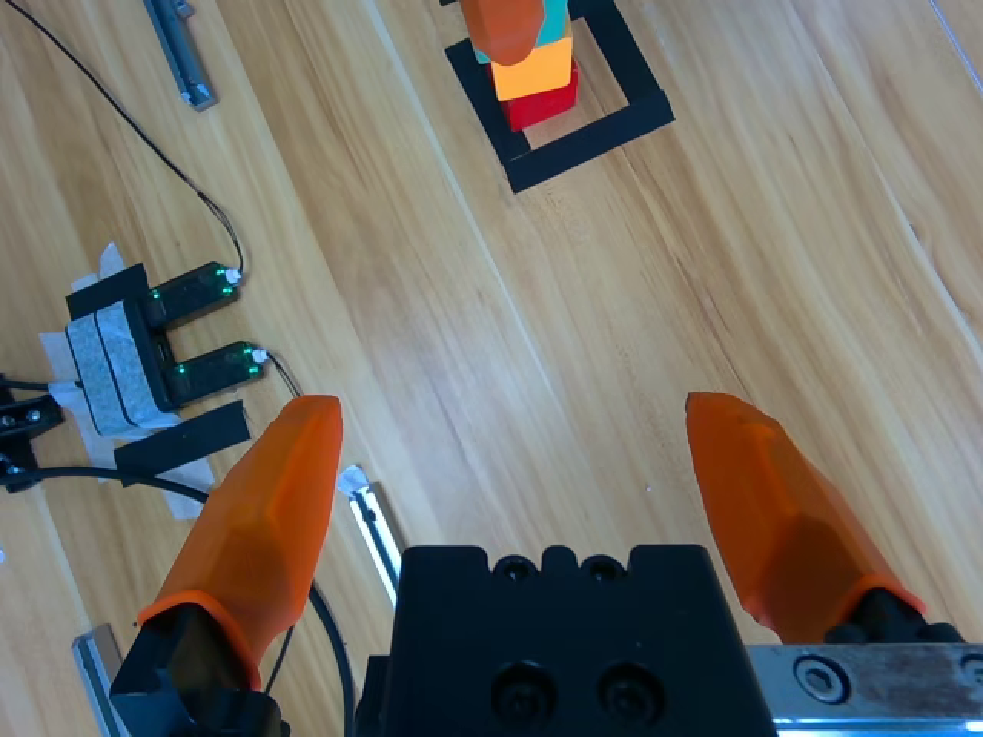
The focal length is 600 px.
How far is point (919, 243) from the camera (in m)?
0.327
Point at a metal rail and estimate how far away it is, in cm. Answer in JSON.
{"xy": [177, 52], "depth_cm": 36.6}
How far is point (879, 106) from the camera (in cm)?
33.4
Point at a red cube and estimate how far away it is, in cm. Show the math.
Pixel: (541, 100)
Opposite edges: (509, 123), (578, 80)
Apparent size = √((578 − 509)² + (123 − 80)²) = 81 px
Actual size ≈ 4.4 cm
Distance = focal length × actual size ÷ apparent size = 600 × 4.4 ÷ 81 = 32.6 cm
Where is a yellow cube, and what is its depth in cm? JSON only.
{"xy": [536, 69], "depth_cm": 29.4}
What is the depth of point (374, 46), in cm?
36.8
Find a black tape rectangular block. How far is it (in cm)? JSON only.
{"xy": [592, 138], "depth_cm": 35.0}
